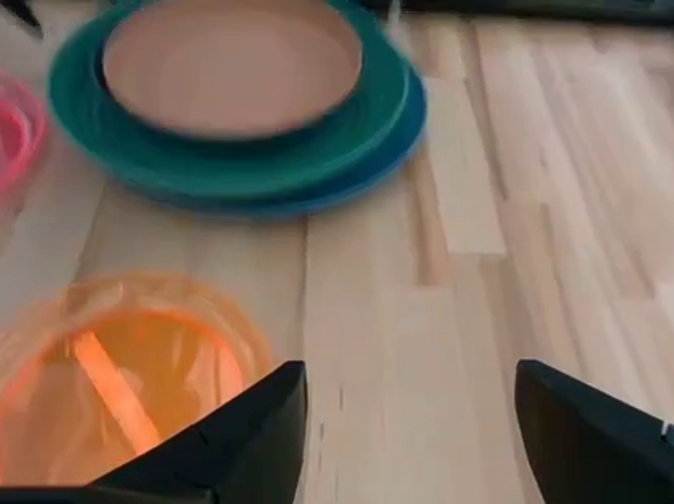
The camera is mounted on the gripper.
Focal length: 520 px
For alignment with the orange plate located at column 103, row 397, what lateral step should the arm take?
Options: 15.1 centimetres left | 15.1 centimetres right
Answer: 15.1 centimetres left
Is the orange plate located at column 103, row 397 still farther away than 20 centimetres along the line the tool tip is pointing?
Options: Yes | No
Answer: No
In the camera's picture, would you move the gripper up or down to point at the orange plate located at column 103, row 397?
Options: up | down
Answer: down
